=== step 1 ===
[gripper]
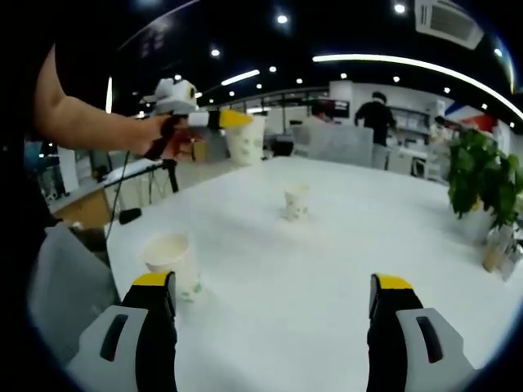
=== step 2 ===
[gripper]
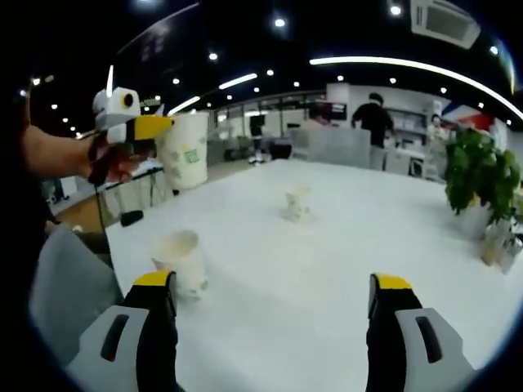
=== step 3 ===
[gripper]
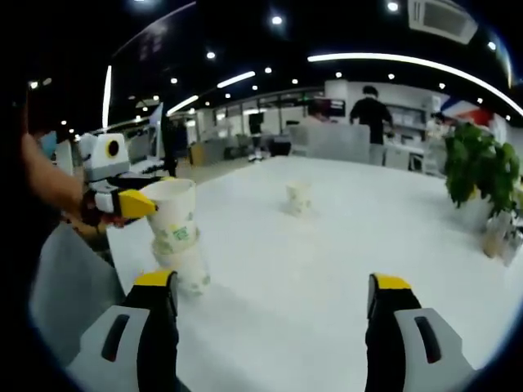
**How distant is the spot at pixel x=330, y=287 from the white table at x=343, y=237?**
13.9 cm

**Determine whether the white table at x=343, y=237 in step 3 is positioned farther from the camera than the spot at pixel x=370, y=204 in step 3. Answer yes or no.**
no

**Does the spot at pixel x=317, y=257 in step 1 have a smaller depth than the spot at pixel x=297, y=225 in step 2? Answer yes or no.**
yes

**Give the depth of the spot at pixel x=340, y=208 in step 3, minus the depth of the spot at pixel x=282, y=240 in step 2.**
9.5 cm

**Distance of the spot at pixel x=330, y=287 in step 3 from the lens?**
22.7 cm

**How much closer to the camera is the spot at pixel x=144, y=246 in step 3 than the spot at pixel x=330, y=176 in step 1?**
44.3 cm

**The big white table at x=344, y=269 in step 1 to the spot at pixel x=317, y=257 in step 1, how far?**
5.9 cm

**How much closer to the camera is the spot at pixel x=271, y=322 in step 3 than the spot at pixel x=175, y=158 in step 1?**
11.6 cm

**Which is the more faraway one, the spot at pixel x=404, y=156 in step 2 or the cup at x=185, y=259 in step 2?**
the spot at pixel x=404, y=156 in step 2

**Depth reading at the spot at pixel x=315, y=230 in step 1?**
39.2 cm

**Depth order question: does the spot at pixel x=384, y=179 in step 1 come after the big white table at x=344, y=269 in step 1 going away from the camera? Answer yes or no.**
yes

